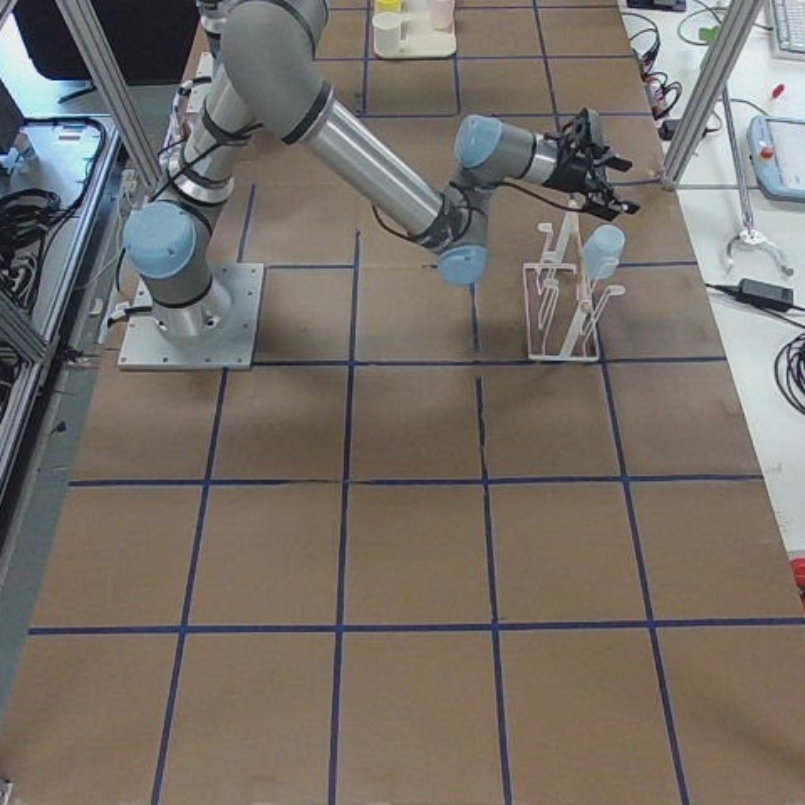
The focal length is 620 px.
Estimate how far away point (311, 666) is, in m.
0.92
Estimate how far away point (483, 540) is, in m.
1.01
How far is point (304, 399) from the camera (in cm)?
114.6
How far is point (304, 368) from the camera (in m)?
1.18
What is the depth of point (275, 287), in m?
1.27
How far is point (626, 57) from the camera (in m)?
1.65
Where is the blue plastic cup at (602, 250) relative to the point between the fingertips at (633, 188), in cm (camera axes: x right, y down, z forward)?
-3.3, 9.3, 6.0
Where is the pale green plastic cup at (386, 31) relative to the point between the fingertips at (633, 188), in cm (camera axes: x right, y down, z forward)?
-44.3, -58.4, 53.6
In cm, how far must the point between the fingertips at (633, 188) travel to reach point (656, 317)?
28.0
